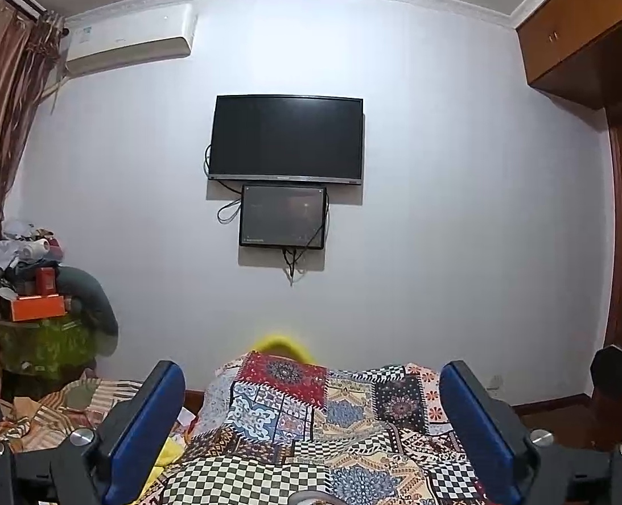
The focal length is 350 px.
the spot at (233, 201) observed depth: 1.7m
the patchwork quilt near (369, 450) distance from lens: 0.6m
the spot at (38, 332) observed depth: 1.2m
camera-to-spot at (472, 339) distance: 1.7m
